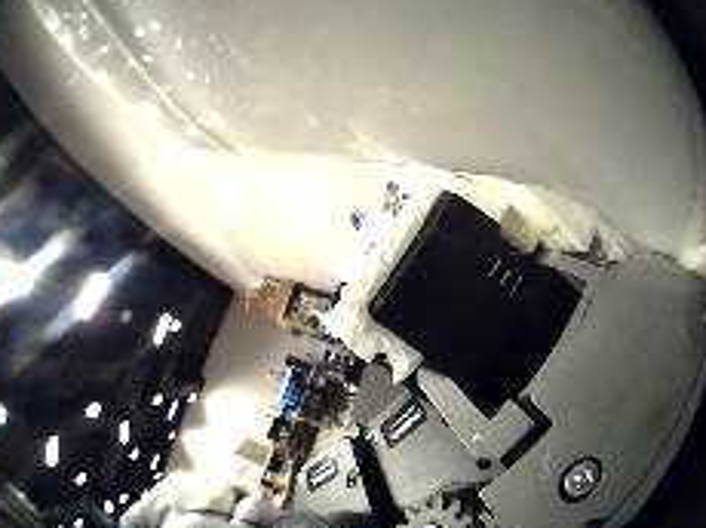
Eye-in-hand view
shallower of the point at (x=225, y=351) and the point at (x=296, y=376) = point at (x=296, y=376)
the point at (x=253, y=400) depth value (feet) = 16.3
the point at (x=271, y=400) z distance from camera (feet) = 16.5
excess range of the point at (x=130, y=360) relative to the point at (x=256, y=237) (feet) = 3.2
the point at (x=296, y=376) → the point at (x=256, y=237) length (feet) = 12.1
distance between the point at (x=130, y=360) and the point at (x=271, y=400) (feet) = 11.1
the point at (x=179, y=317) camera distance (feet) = 13.2
